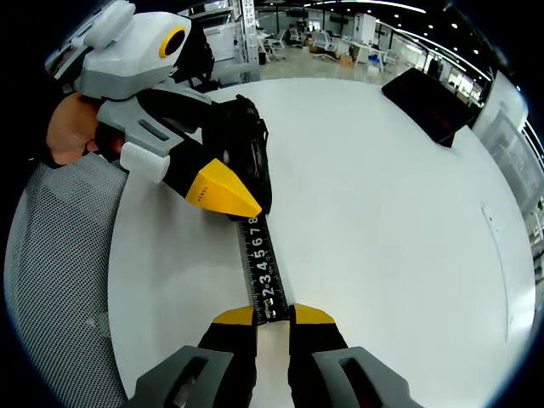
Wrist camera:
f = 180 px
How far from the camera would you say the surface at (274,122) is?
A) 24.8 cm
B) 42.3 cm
A
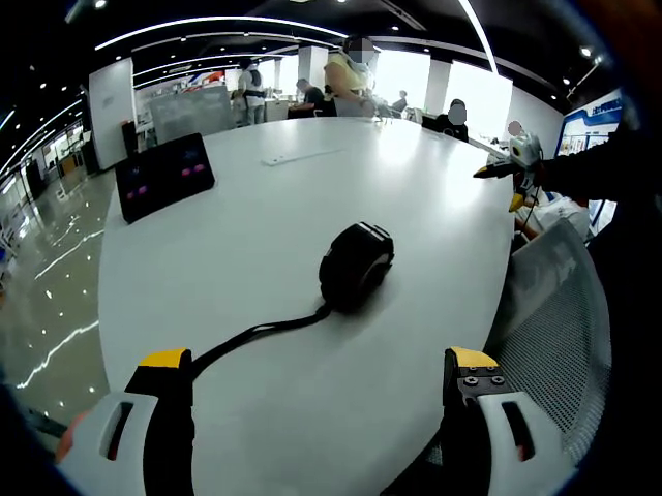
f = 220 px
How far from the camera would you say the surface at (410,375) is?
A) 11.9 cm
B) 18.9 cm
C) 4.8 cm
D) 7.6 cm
B
